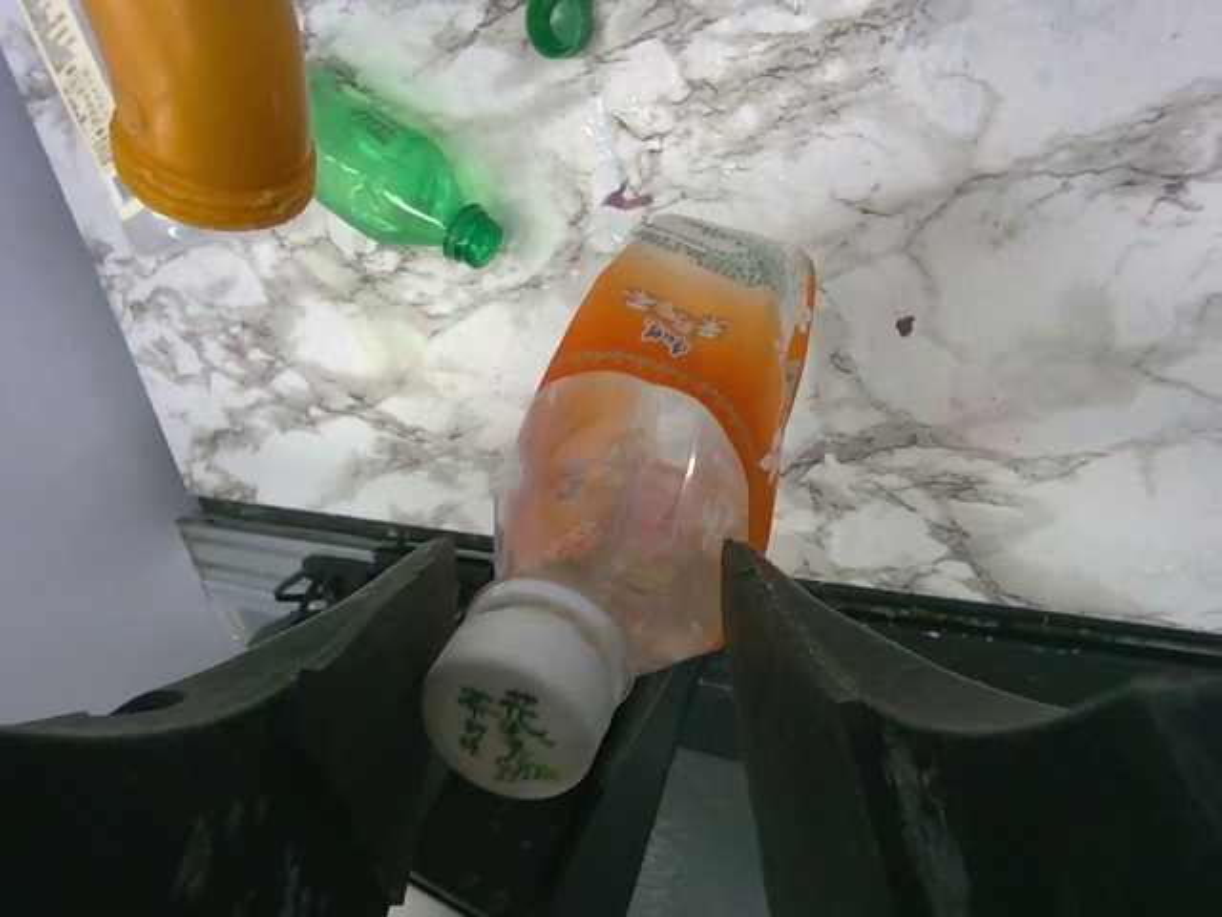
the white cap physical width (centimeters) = 2.8
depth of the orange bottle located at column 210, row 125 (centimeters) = 7.3
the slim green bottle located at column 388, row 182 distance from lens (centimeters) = 37.6
